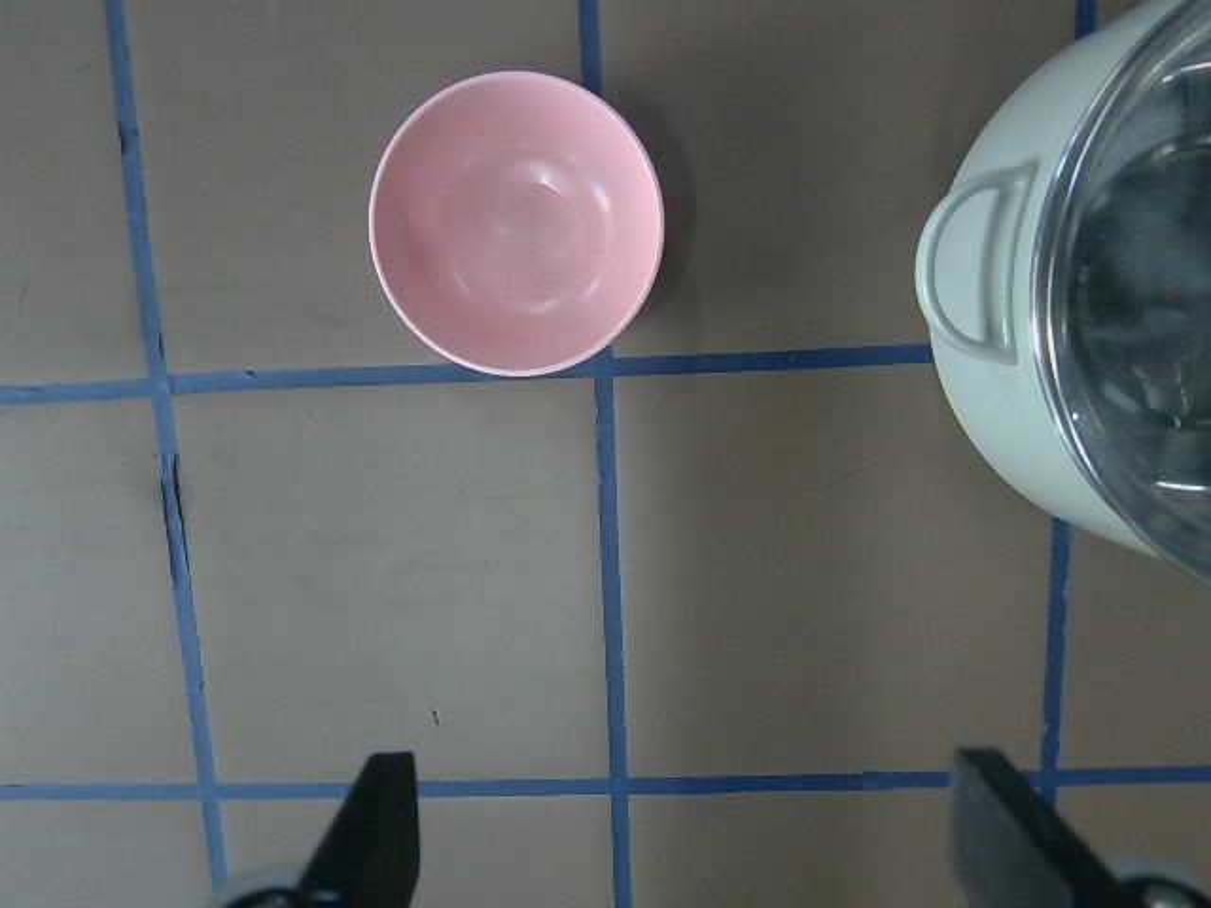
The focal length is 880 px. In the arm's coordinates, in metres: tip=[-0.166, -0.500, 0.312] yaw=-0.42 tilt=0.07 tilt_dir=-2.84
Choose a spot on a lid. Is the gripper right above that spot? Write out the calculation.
Lid: pixel (1124, 231)
Where the gripper would land: (663, 477)
Gap right in the image ≈ 0.213 m
Gap up in the image ≈ 0.122 m
Image right, in the arm's axes = (cos(yaw), sin(yaw)) = (cos(-0.42), sin(-0.42)) = (0.913, -0.408)
Image up, in the arm's axes = (-sin(yaw), cos(yaw)) = (0.408, 0.913)
Move = gap right × image right + gap up × image up = 0.213 × (0.913, -0.408) + 0.122 × (0.408, 0.913) = (0.244, 0.024) m
Goal = tip + move = (-0.166, -0.500) + (0.244, 0.024) = (0.078, -0.476) m
Length of the move = √(0.244² + 0.024²) = 0.245 m
Lined up (within 0.02 m)? 0.245 ≥ 0.02, so no
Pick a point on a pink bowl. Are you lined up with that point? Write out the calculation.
Pink bowl: pixel (519, 216)
Where the gripper would land: (663, 477)
Gap right in the image ≈ -0.073 m
Gap up in the image ≈ 0.135 m
Image right, in the arm's axes = (cos(yaw), sin(yaw)) = (cos(-0.42), sin(-0.42)) = (0.913, -0.408)
Image up, in the arm's axes = (-sin(yaw), cos(yaw)) = (0.408, 0.913)
Move = gap right × image right + gap up × image up = -0.073 × (0.913, -0.408) + 0.135 × (0.408, 0.913) = (-0.012, 0.153) m
Goal = tip + move = (-0.166, -0.500) + (-0.012, 0.153) = (-0.178, -0.347) m
Length of the move = √((-0.012)² + 0.153²) = 0.153 m
Lined up (within 0.02 m)? 0.153 ≥ 0.02, so no
